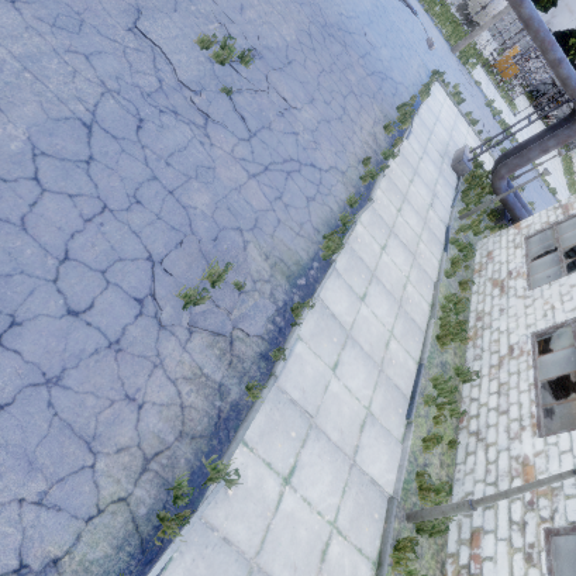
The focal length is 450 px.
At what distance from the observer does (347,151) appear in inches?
458

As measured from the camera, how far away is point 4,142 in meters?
5.81

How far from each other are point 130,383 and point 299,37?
10.9 m

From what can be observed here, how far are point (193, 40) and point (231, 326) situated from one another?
6.07m

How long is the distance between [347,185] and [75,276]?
694 cm

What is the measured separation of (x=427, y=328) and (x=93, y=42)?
350 inches

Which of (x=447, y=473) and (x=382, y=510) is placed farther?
(x=447, y=473)

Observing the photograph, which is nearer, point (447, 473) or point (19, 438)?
point (19, 438)

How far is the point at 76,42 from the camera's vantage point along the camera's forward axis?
706 cm

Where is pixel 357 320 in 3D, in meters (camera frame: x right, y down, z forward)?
(1.43, 0.61, 9.12)

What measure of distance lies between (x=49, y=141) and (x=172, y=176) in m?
1.74

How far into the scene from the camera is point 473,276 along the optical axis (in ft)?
46.1

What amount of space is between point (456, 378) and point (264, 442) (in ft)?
19.9

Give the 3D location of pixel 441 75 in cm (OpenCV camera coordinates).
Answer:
(784, -1087, 2099)

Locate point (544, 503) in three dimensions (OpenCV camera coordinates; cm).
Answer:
(426, 351, 751)

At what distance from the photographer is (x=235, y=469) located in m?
5.71

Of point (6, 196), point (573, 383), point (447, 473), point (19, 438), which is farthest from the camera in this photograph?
point (573, 383)

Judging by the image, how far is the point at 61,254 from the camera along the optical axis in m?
5.79

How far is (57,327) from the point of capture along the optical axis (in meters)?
5.48

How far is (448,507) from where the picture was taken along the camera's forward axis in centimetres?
735

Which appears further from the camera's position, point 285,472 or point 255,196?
point 255,196

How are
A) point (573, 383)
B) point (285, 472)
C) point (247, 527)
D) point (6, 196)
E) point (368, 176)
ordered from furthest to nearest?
point (573, 383) > point (368, 176) > point (285, 472) > point (247, 527) > point (6, 196)

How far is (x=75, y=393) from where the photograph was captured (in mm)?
5377
